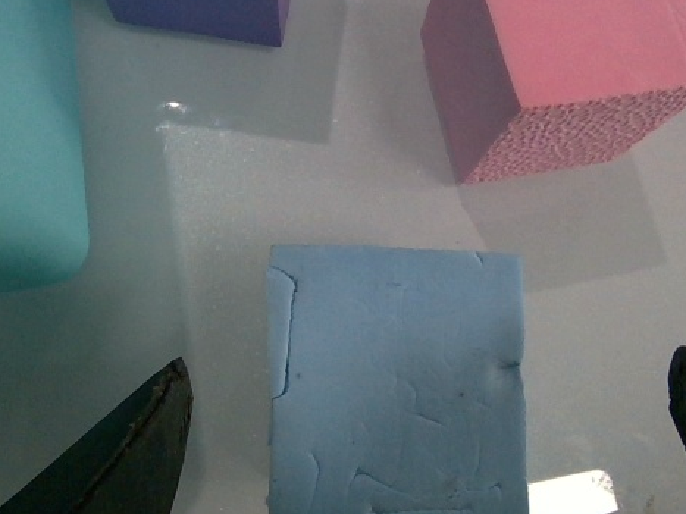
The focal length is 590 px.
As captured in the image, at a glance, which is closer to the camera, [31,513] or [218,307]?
[31,513]

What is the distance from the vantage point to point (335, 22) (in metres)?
0.22

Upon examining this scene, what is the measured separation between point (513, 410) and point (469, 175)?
9.6 centimetres

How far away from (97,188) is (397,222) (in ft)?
0.34

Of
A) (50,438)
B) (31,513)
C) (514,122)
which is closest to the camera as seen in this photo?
(31,513)

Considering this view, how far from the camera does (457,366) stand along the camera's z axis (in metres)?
0.13

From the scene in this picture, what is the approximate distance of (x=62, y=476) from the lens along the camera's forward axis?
0.07 metres

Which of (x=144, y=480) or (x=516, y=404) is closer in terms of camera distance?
(x=144, y=480)

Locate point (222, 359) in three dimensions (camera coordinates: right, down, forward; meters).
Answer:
(-0.039, 0.033, 0.193)

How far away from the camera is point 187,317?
0.638ft

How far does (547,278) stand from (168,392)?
0.507 ft

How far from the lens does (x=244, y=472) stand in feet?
0.61

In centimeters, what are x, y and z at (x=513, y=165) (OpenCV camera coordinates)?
(5.8, -3.1, 19.7)

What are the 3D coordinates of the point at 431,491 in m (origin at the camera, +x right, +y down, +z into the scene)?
(0.019, 0.049, 0.125)

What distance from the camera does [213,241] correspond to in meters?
0.20

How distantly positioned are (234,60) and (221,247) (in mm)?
72

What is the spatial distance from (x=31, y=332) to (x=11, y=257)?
0.05 m

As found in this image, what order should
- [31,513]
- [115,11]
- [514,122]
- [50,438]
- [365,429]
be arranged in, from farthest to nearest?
[115,11] > [50,438] > [514,122] > [365,429] > [31,513]

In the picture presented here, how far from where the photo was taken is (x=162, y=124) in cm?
20.9

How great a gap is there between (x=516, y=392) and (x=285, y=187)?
0.11 m

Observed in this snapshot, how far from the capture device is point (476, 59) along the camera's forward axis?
0.17 metres

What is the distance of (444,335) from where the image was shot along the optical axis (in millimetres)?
133
